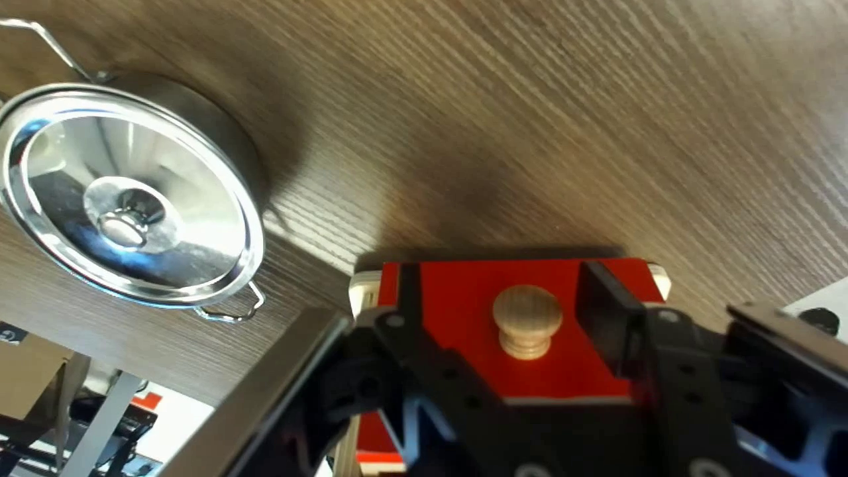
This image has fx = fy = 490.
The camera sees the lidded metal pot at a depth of eighteen centimetres.
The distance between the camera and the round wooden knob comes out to eighteen centimetres.
